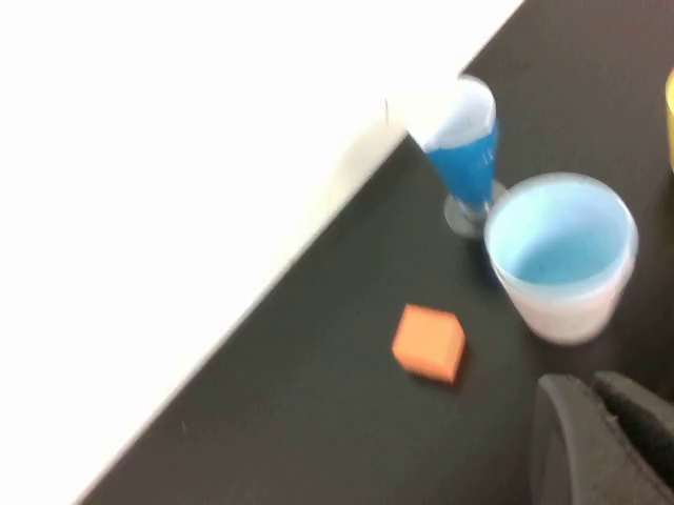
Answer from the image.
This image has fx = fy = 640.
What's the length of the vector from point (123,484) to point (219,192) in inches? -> 9.8
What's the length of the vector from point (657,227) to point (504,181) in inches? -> 4.8
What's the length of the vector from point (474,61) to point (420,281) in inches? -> 9.3
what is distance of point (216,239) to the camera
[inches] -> 19.2
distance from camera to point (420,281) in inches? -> 20.3
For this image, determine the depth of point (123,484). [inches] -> 20.2
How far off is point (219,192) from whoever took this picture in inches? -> 18.3
